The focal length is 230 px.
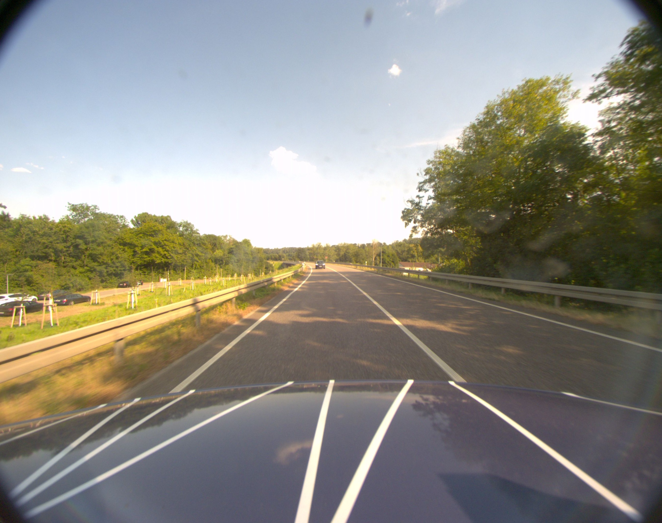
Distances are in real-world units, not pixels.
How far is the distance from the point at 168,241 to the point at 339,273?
210 feet

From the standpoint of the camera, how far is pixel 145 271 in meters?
66.5

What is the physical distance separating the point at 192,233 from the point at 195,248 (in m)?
5.87

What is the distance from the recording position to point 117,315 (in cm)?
2180

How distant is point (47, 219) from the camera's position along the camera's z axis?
41656 millimetres

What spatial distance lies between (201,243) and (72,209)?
32287 millimetres

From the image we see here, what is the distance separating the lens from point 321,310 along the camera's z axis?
7.73 metres

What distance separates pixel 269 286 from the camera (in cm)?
1153

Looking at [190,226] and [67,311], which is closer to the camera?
[67,311]

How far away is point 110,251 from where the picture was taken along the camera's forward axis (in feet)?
171

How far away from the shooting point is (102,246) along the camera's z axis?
51066 millimetres

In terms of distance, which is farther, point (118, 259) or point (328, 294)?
point (118, 259)

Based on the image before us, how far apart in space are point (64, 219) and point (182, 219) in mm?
31688

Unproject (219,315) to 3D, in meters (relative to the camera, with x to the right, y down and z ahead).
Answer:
(-3.39, 1.54, 6.95)

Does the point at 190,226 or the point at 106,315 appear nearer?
the point at 106,315

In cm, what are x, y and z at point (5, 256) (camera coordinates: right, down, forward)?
(-4691, -110, 3337)

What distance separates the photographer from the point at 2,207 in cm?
5461

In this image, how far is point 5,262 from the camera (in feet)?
109

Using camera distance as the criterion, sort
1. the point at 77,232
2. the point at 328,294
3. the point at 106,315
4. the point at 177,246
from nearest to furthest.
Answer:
the point at 328,294
the point at 106,315
the point at 77,232
the point at 177,246

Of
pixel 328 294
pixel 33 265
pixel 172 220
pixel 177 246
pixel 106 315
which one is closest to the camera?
pixel 328 294

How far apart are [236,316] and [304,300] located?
3.39 meters

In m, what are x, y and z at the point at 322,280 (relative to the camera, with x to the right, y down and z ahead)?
(-0.89, 1.38, 20.20)

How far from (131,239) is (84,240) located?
54.0 feet
